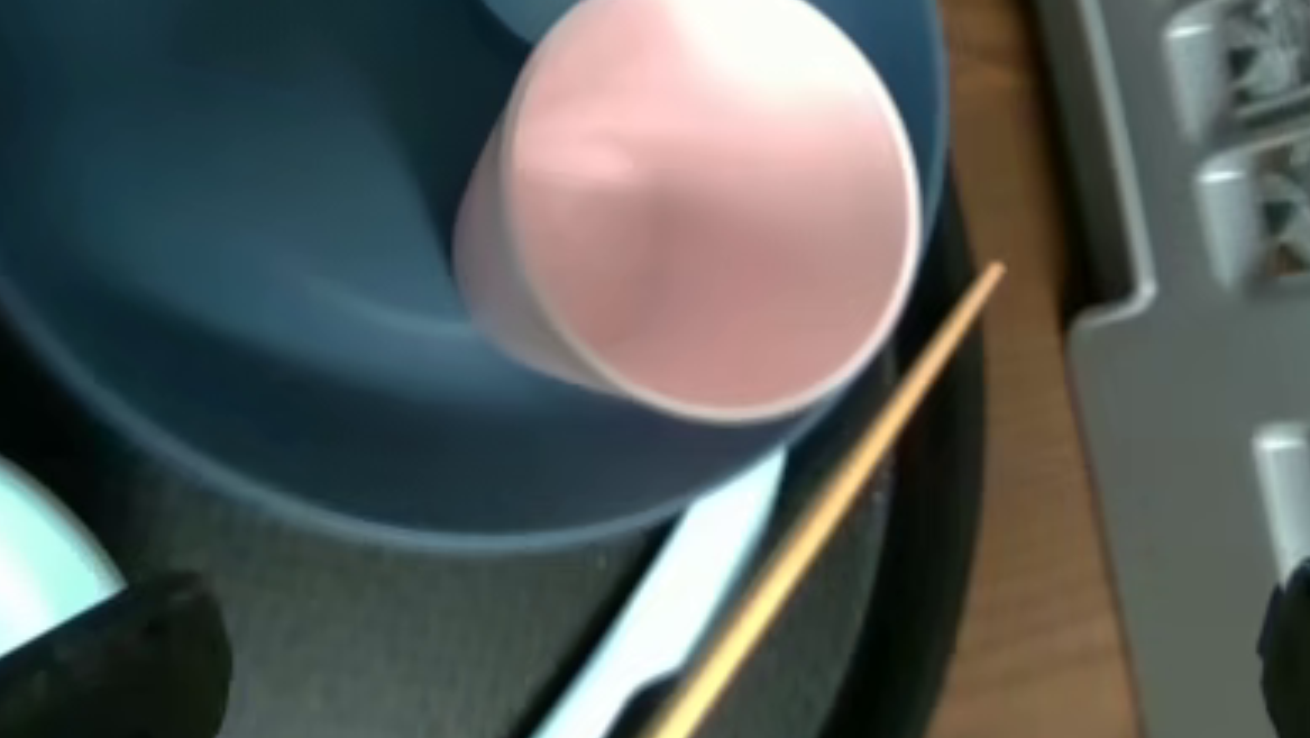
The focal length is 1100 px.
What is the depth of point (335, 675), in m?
0.22
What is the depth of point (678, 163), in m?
0.22
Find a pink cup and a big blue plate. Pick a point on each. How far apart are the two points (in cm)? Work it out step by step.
Pink cup: pixel (692, 200), depth ≈ 22.4 cm
Big blue plate: pixel (207, 62), depth ≈ 22.7 cm
Offset across the image ≈ 10.5 cm
Depth offset = 22.7 - 22.4 = 0.3 cm
Total distance = sqrt(offset across the image^2 + depth offset^2) = sqrt(10.5^2 + 0.3^2) = 10.5 cm
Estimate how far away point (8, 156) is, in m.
0.18
